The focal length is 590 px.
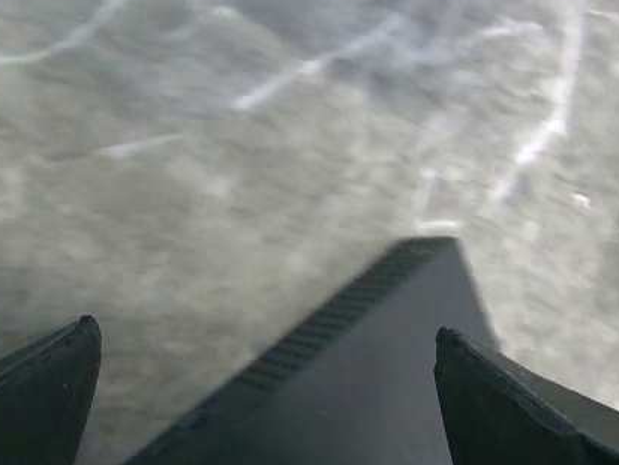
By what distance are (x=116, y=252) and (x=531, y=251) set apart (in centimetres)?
19.0

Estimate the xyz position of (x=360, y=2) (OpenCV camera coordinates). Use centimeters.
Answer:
(1.8, -8.2, 21.5)

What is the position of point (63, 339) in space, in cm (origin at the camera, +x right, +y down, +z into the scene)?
(-5.4, 2.4, 12.6)

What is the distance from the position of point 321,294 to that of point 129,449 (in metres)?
0.078

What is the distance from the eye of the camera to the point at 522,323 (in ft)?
0.868

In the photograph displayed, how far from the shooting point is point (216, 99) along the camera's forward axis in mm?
179

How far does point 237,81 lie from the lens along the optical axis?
183 mm

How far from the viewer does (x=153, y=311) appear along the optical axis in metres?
0.164

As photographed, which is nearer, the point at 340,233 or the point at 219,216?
the point at 219,216

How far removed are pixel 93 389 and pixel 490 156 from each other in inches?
7.35

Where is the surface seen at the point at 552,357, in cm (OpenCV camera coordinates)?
(11.5, 5.9, 27.8)

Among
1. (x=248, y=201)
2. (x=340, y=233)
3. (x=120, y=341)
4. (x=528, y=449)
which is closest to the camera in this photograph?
(x=528, y=449)

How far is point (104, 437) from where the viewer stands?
154mm

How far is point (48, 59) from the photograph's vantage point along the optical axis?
0.151 m

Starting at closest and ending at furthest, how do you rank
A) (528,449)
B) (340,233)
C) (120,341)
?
1. (528,449)
2. (120,341)
3. (340,233)

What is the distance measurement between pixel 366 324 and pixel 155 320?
62 millimetres

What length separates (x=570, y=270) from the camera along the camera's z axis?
0.948 feet

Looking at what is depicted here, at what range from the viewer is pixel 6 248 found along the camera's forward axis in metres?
0.142

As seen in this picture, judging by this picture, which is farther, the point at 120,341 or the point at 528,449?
the point at 120,341

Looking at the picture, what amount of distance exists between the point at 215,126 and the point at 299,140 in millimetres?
31

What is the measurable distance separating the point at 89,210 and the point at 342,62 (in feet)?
0.339

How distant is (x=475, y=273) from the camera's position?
0.247 metres

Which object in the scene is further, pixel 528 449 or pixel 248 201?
pixel 248 201
